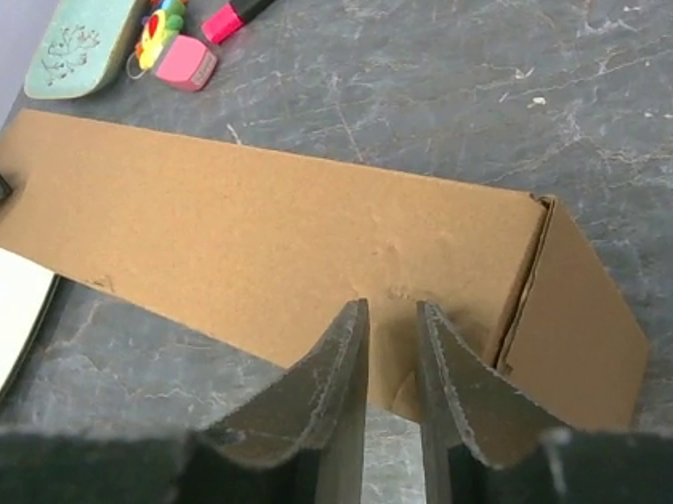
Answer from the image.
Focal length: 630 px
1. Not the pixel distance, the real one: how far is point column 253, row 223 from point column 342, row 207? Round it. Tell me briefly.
About 3 centimeters, straight-line.
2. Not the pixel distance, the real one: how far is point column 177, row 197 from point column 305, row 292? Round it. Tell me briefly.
About 7 centimeters, straight-line.
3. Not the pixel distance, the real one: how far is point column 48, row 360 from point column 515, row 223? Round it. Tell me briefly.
About 47 centimeters, straight-line.
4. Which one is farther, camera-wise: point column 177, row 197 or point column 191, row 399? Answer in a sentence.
The farther one is point column 191, row 399.
